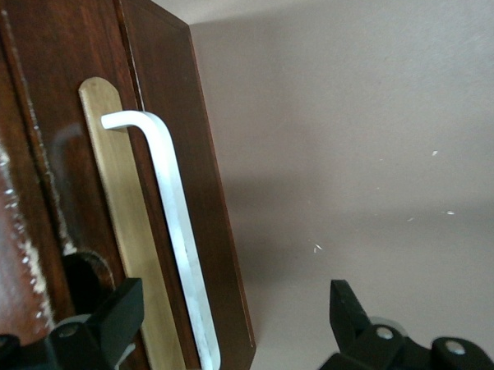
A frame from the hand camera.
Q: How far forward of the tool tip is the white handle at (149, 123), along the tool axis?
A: 0.2 in forward.
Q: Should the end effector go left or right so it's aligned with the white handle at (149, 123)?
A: From what I can see, left.
